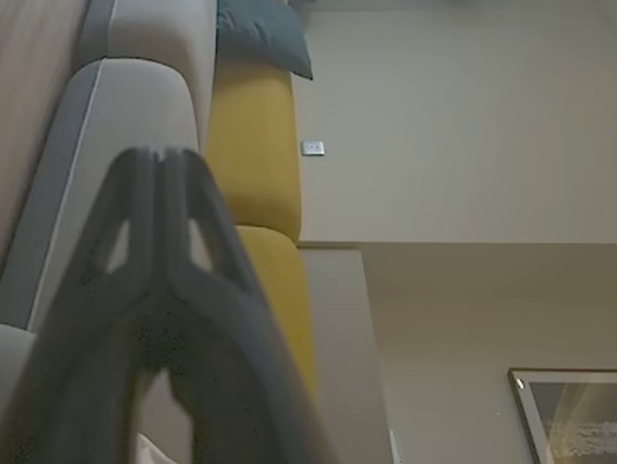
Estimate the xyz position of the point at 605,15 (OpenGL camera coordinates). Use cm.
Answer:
(156.5, 115.9, -425.7)

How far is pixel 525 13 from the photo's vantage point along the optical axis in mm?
4187

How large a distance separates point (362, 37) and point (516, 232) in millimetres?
1351

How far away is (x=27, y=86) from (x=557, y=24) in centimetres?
326.3

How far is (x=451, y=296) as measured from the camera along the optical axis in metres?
3.037

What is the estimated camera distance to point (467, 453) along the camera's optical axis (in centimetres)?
273.1

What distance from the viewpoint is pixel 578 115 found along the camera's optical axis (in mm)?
3540

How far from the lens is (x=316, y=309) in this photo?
2.530m

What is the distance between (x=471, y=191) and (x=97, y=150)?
1.791 meters

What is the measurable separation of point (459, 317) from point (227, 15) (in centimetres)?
140.8

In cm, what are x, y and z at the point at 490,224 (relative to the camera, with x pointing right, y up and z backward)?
(62.9, 3.9, -292.8)

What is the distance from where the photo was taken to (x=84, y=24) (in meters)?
2.030

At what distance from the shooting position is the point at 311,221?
278.8 centimetres

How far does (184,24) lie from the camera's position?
205.1cm

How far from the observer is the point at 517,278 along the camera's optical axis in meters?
3.034

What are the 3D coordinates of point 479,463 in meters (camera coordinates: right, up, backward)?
(0.513, -0.702, -2.716)
